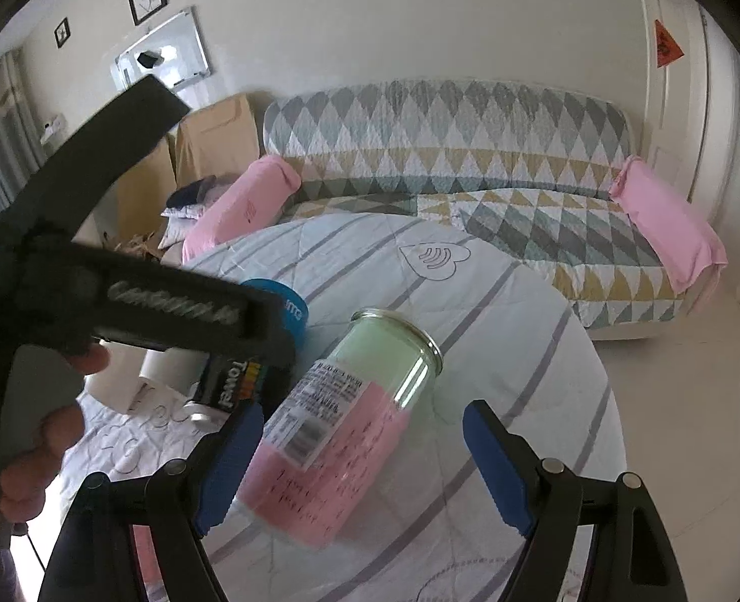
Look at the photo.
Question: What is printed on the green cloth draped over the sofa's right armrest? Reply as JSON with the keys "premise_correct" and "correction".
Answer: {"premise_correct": false, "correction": "The cloth over the sofa's right armrest is pink, not green."}

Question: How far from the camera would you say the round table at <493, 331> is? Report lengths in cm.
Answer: about 22.6 cm

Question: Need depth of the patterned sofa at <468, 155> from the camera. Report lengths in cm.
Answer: about 104.6 cm

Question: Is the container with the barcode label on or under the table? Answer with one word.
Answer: On

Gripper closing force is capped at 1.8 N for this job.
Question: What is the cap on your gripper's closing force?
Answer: 1.8 N

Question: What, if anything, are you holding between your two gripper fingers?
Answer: You aren't holding anything, as your fingers are open and apart.

